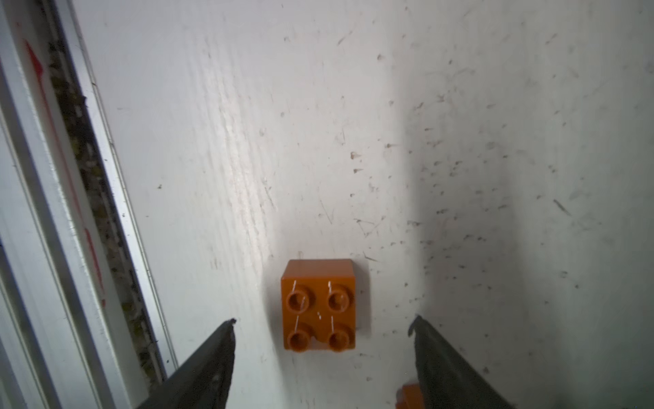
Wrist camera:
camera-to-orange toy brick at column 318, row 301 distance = 97 mm
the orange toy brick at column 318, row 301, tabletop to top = 24 mm
